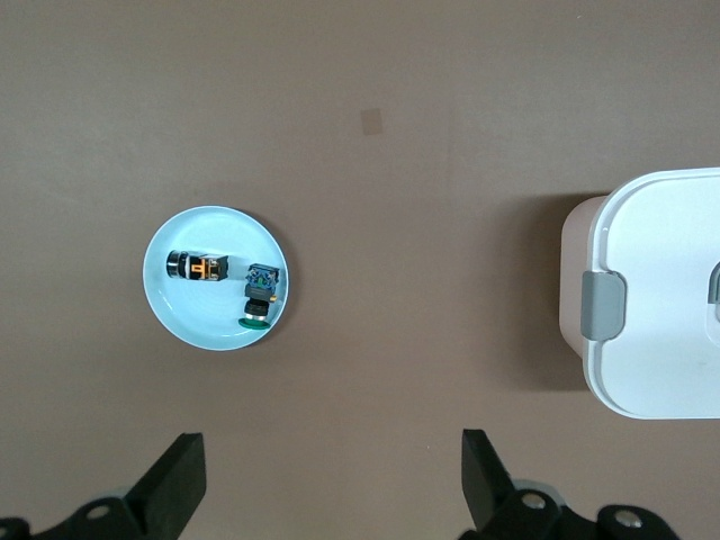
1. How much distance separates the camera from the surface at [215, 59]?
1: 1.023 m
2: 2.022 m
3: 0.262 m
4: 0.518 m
4
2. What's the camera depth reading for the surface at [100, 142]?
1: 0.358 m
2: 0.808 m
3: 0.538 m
3
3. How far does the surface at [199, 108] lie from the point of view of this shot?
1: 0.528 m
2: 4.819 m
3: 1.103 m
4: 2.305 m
1
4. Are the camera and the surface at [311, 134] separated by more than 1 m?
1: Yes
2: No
2
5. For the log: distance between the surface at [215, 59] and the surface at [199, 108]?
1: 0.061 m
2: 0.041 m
1
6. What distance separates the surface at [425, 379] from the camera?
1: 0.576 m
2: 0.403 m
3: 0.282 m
1
